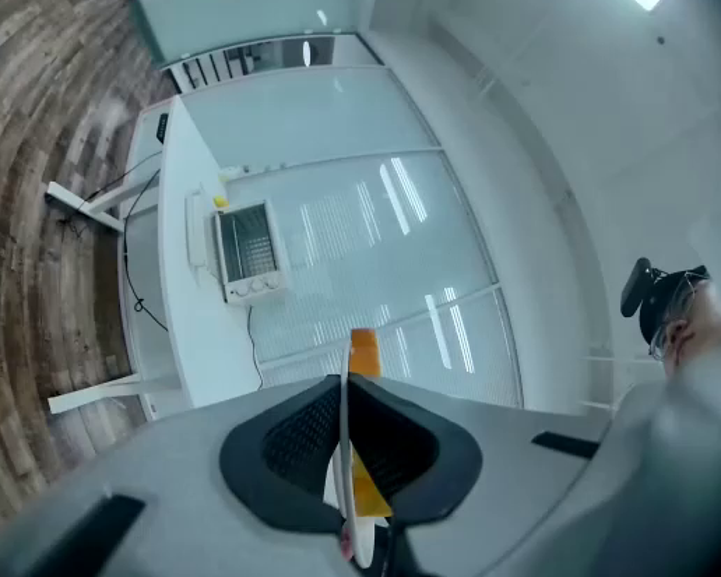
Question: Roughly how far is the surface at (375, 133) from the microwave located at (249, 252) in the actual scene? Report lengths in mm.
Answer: Roughly 1182 millimetres in a straight line.

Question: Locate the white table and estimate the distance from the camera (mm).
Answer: (185, 326), 444 millimetres

